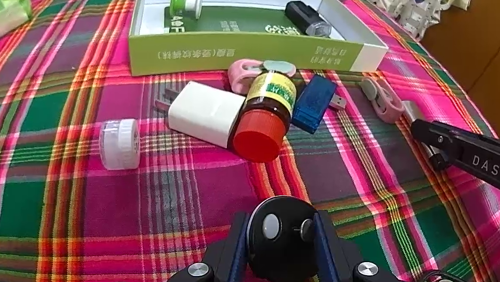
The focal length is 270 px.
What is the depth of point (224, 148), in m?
0.16
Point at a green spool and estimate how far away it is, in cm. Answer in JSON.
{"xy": [183, 1], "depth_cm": 21.9}
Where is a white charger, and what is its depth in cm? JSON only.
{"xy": [205, 114], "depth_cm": 14.6}
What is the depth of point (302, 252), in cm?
10.9
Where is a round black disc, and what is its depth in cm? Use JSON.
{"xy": [280, 247], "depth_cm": 10.6}
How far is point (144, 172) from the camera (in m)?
0.13
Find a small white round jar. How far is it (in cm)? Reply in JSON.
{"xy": [121, 144], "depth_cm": 11.4}
